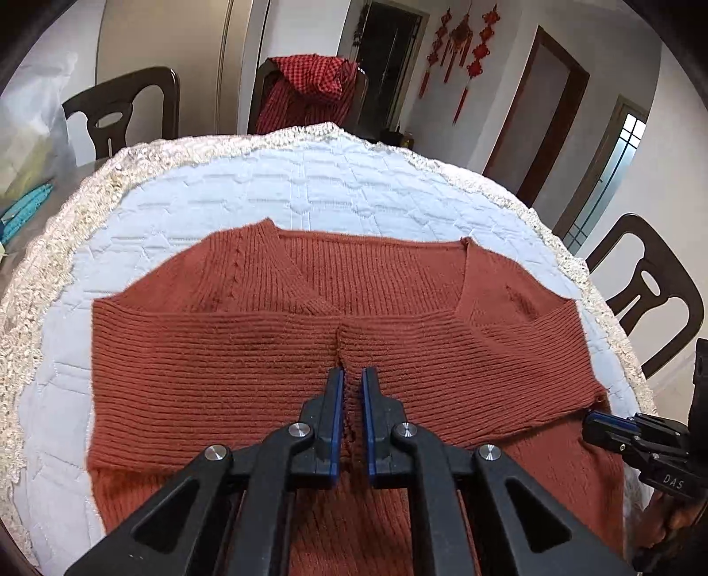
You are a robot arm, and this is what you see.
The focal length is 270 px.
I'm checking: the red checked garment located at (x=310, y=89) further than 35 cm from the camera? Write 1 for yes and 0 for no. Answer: 1
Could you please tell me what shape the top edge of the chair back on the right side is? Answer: Curved and rounded
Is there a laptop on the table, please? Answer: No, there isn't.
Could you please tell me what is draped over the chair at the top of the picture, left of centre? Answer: A red checked cloth or garment
